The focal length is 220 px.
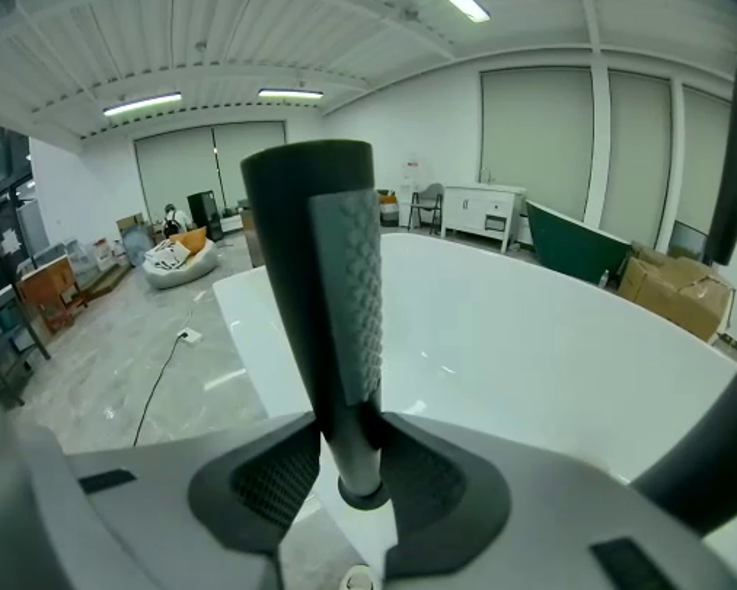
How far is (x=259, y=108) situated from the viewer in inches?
152.44

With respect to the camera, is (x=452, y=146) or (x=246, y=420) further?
(x=452, y=146)

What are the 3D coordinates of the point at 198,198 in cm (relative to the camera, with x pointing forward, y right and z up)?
(340.9, -326.3, 192.3)

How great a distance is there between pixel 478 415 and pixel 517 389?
0.498 feet

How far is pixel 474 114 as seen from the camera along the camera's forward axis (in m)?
2.731

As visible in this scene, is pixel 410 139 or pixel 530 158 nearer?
pixel 530 158

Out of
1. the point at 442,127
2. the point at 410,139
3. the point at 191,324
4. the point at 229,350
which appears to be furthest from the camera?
the point at 410,139

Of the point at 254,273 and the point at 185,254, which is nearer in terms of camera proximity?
the point at 254,273

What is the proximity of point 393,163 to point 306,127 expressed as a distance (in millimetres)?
2710

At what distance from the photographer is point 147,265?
1.862 m

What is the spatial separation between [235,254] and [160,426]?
2855 millimetres

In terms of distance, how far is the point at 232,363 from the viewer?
1029 mm

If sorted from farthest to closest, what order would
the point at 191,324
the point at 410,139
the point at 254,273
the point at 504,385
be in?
the point at 410,139 > the point at 191,324 > the point at 504,385 > the point at 254,273

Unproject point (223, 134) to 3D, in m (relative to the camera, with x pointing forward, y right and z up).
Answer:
(3.710, -3.145, 3.637)

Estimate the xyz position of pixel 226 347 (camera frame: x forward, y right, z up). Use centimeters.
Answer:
(114.5, -84.9, -31.3)

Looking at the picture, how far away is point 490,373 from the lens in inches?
25.70

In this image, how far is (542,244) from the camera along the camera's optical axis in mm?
2219

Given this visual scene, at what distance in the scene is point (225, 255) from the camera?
9.694 ft

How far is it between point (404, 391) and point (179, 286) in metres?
2.652

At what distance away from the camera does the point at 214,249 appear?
7.977 ft

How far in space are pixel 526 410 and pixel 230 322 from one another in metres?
0.824

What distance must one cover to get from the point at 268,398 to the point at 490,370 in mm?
681

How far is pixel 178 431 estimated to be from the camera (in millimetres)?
637
